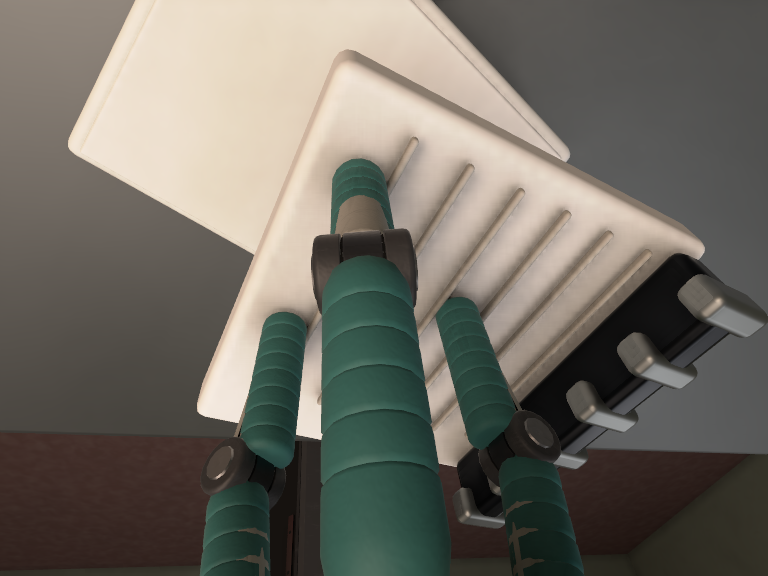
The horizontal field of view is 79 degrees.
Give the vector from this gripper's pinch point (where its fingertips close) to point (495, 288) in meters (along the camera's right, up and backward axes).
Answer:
(0.040, 0.004, -0.017)

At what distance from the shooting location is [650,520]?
2.53 m

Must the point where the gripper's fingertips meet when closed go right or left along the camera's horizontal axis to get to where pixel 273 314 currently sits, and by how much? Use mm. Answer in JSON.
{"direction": "left", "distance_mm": 30}

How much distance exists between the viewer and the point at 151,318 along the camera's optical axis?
1.087 ft

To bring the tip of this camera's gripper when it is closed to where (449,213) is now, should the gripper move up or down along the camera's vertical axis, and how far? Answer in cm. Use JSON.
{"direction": "up", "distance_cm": 2.5}

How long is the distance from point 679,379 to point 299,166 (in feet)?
0.42

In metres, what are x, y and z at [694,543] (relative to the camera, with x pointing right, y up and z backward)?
(1.597, -1.314, -2.394)

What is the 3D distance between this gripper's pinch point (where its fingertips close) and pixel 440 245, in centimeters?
2.7

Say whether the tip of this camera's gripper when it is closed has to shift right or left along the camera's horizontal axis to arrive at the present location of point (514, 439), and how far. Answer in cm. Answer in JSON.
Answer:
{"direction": "right", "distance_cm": 3.5}

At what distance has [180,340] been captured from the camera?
34.8 centimetres

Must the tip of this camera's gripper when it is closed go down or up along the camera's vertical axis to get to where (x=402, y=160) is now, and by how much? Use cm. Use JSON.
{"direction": "up", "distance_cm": 3.6}

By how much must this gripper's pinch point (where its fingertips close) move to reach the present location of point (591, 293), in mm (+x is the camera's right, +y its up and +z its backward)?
(73, 2, -22)

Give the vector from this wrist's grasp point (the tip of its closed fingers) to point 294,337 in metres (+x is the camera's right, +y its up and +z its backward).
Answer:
(-0.023, -0.010, -0.006)

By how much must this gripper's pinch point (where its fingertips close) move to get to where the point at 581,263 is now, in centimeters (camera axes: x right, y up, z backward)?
(6.5, 1.2, -1.0)

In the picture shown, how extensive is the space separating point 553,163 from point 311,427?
0.433 ft

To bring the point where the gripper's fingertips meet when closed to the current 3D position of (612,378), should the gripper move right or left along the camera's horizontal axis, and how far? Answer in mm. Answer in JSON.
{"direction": "right", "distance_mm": 79}

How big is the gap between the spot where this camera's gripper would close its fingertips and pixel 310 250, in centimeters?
2.3

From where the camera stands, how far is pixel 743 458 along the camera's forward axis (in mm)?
2183

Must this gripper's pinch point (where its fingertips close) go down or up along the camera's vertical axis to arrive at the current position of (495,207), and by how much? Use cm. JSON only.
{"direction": "up", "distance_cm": 2.7}
